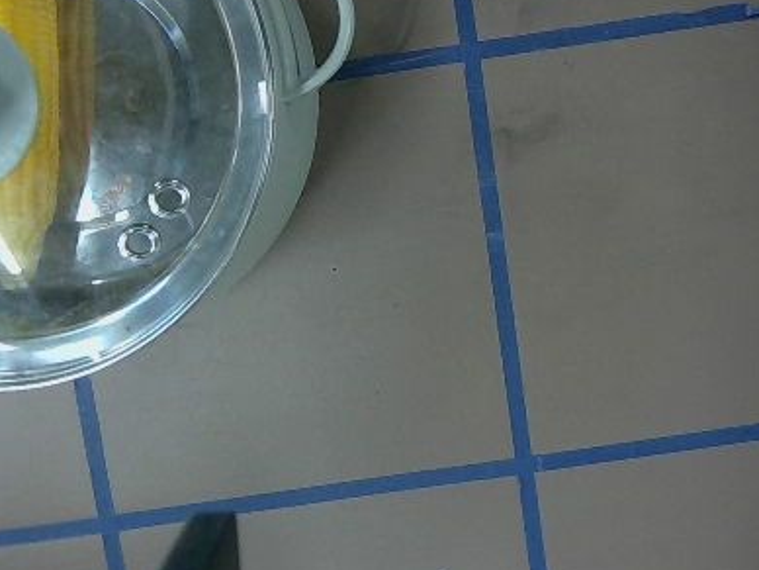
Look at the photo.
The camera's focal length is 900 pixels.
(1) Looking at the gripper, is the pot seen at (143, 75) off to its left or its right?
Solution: left
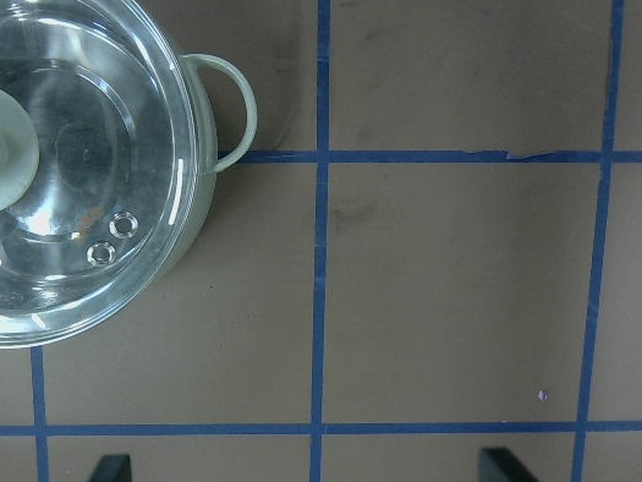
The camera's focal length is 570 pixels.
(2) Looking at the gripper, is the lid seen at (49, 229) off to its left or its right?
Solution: left
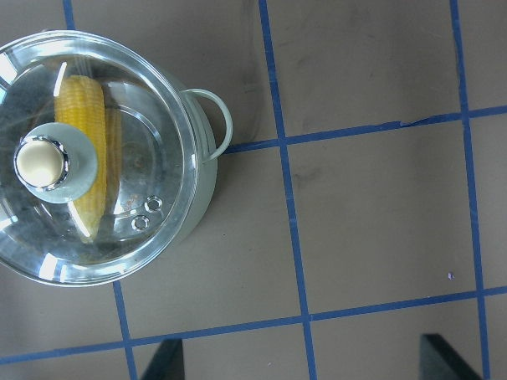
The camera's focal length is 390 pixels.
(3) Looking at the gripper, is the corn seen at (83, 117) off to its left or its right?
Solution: left
